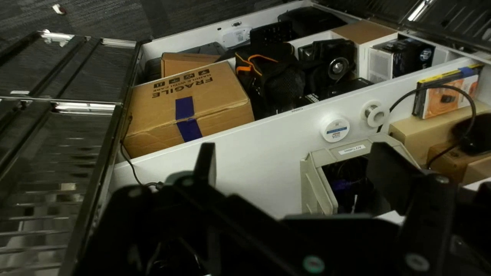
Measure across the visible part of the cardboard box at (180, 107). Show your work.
Real size: about 30.6 cm
Opposite edges: (130, 123), (242, 89)
Apparent size = sqrt((242 - 130)^2 + (123 - 89)^2) = 117 px
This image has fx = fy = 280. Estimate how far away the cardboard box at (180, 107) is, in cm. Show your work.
Distance from the camera = focal length * real size / apparent size = 280 * 30.6 / 117 = 73.2 cm
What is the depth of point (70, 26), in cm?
131.7
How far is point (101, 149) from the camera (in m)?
0.575
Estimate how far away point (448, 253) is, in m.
0.082
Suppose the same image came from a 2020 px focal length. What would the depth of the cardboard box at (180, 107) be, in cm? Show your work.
Distance from the camera = focal length * real size / apparent size = 2020 * 30.6 / 117 = 528.3 cm
